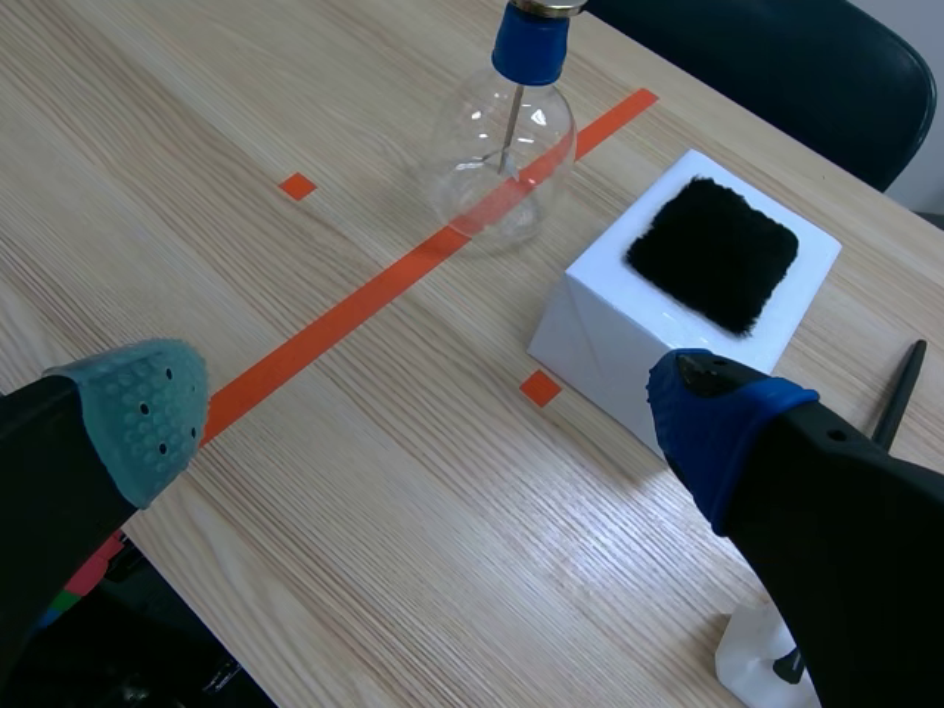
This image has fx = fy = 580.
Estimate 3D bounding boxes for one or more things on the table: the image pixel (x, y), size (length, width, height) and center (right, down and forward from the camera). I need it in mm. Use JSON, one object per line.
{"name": "white box", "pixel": [602, 329], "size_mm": [153, 110, 83], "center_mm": [125, -31, 346]}

